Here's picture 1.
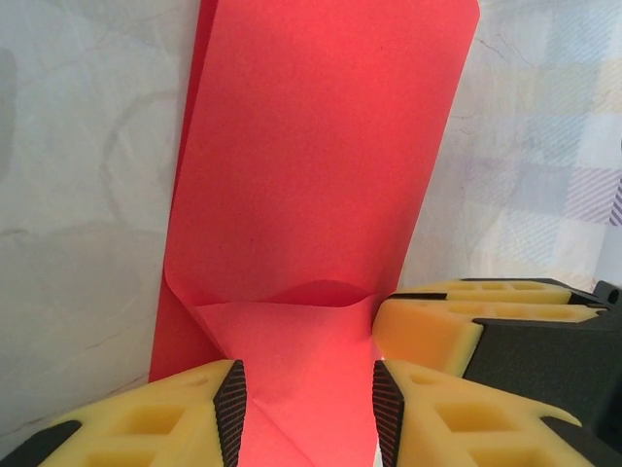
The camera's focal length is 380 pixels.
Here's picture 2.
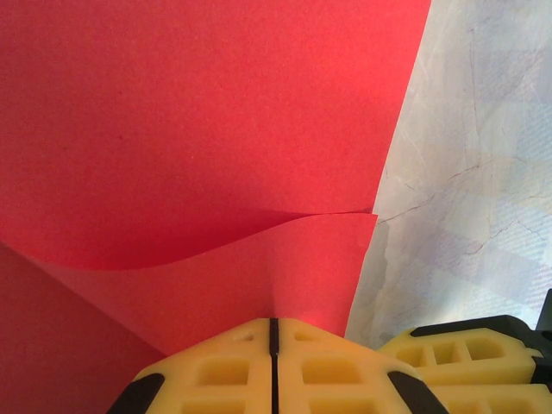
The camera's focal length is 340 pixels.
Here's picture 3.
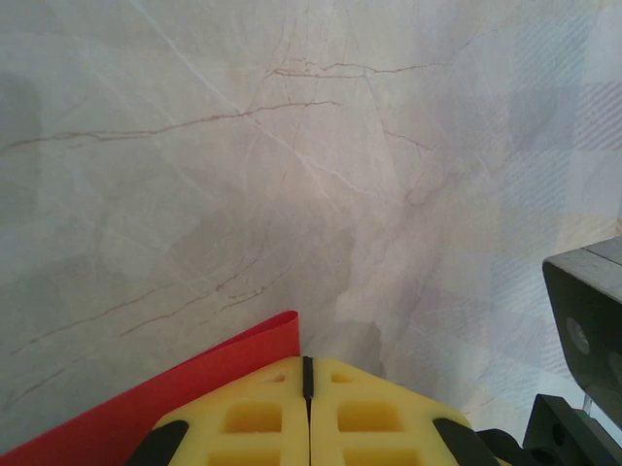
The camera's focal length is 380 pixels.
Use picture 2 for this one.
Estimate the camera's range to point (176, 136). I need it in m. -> 0.063 meters
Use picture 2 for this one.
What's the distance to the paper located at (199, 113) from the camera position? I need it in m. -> 0.065 meters
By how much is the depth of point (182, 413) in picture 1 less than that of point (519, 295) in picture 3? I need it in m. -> 0.151 meters
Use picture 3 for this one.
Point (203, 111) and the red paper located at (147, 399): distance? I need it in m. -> 0.052 meters
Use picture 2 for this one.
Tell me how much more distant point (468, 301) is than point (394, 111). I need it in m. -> 0.091 meters
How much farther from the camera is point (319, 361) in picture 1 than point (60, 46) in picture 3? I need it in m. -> 0.071 meters
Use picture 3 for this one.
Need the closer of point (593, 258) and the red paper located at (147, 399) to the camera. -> The red paper located at (147, 399)
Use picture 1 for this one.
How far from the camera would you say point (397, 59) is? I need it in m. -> 0.116 meters
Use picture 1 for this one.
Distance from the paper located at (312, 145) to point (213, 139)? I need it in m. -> 0.029 meters
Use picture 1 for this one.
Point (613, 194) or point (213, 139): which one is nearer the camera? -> Point (213, 139)
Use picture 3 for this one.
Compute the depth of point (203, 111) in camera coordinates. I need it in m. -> 0.067 meters
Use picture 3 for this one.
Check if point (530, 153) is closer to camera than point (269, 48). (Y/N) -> N
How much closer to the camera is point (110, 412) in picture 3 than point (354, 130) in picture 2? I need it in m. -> 0.029 meters
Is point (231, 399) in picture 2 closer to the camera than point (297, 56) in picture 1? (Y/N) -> Y
